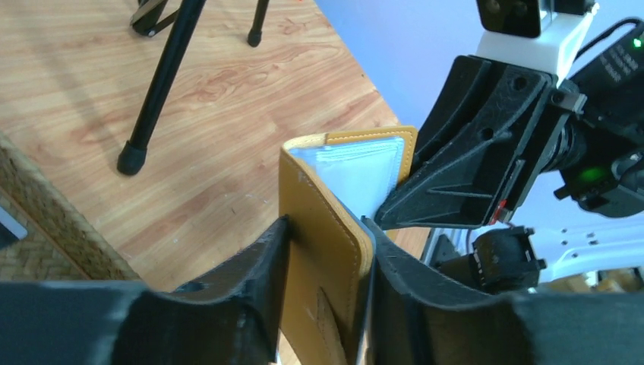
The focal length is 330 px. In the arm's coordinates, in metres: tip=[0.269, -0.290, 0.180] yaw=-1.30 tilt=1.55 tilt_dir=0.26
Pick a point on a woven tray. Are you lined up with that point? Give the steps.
Woven tray: at (63, 252)
Spot straight below the gripper: (185, 309)
Error right in the image ≈ -0.090 m
Error up in the image ≈ 0.016 m
Image right, in the arm's axes = (cos(yaw), sin(yaw)) = (cos(-1.30), sin(-1.30)) = (0.267, -0.964)
Image up, in the arm's axes = (-sin(yaw), cos(yaw)) = (0.964, 0.267)
Move = error right × image right + error up × image up = -0.090 × (0.267, -0.964) + 0.016 × (0.964, 0.267) = (-0.009, 0.091) m
Goal = tip + move = (0.269, -0.290) + (-0.009, 0.091) = (0.260, -0.199) m
Distance to move = √((-0.009)² + 0.091²) = 0.091 m
Lined up (within 0.02 m)? 0.091 ≥ 0.02, so no
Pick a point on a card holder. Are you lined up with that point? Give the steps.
Card holder: at (342, 169)
Spot straight below the gripper: (185, 309)
Error right in the image ≈ 0.001 m
Error up in the image ≈ 0.025 m
Image right, in the arm's axes = (cos(yaw), sin(yaw)) = (cos(-1.30), sin(-1.30)) = (0.267, -0.964)
Image up, in the arm's axes = (-sin(yaw), cos(yaw)) = (0.964, 0.267)
Move = error right × image right + error up × image up = 0.001 × (0.267, -0.964) + 0.025 × (0.964, 0.267) = (0.024, 0.006) m
Goal = tip + move = (0.269, -0.290) + (0.024, 0.006) = (0.293, -0.284) m
Distance to move = √(0.024² + 0.006²) = 0.025 m
Lined up (within 0.02 m)? 0.025 ≥ 0.02, so no
